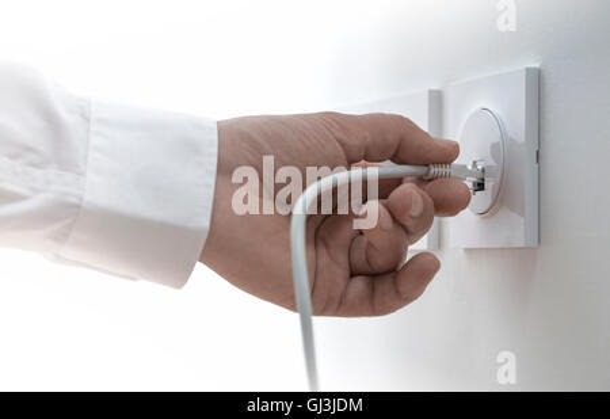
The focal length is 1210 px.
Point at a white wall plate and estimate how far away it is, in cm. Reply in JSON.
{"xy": [503, 155], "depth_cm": 60.8}
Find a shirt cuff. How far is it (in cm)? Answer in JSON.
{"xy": [145, 194], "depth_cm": 60.4}
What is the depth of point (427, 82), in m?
0.682
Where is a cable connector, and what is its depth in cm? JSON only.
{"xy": [460, 172], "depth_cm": 60.7}
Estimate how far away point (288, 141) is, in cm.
61.7
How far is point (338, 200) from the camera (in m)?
0.635
